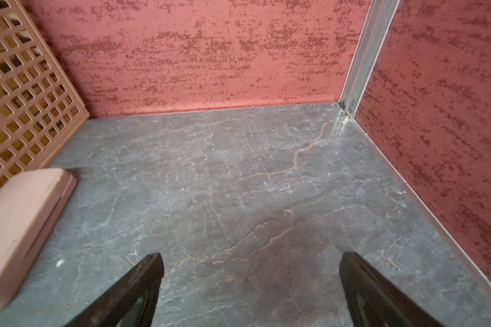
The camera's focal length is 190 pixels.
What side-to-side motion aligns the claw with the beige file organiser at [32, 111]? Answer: left 359 mm
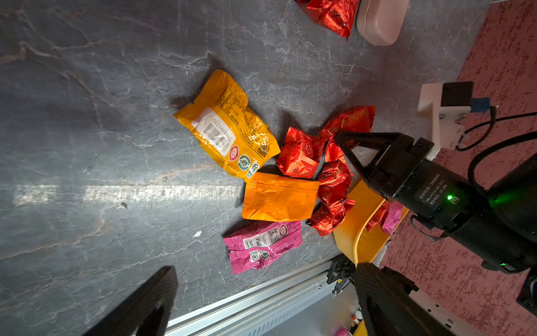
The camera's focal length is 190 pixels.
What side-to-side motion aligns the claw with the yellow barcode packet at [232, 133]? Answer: left 29 mm
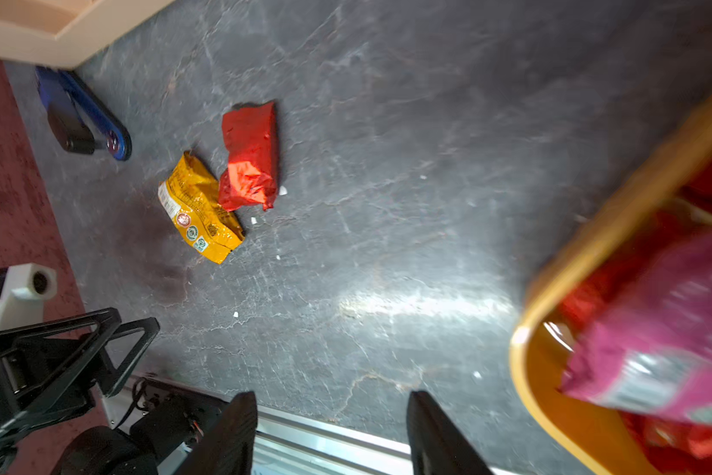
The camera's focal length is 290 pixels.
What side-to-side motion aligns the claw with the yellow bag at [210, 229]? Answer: left 123 mm
